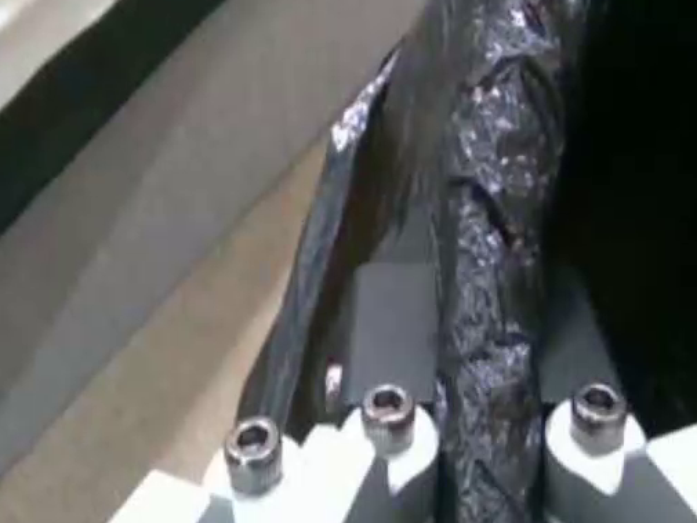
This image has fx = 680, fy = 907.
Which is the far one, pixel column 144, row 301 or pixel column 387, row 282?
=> Pixel column 144, row 301.
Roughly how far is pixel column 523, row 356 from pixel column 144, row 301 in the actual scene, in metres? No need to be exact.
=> 0.60 metres.
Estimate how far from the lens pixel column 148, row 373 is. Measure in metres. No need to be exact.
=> 0.63 metres.
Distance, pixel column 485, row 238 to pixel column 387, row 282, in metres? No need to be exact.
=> 0.02 metres.
